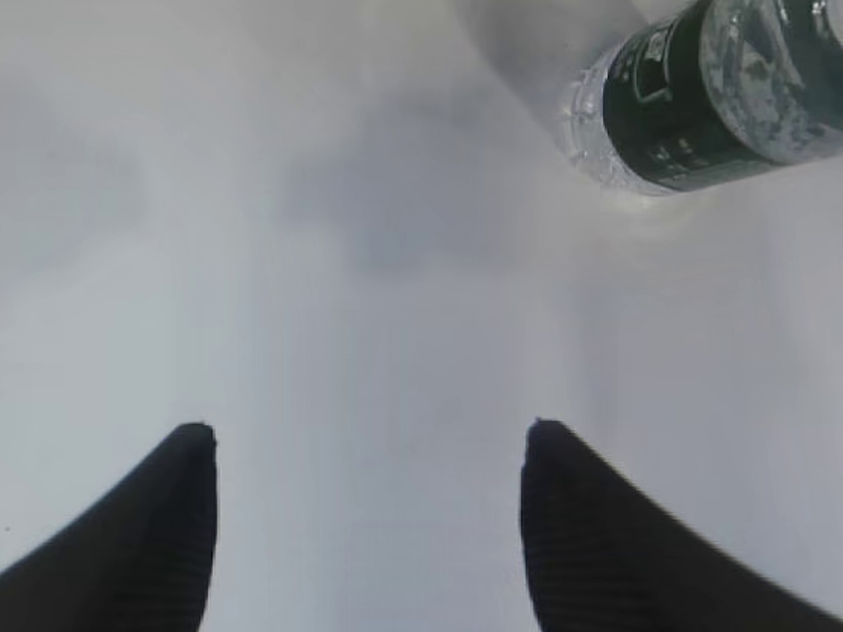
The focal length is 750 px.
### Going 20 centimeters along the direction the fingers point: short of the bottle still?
nope

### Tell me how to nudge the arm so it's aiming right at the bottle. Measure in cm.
right by 9.0, up by 4.9

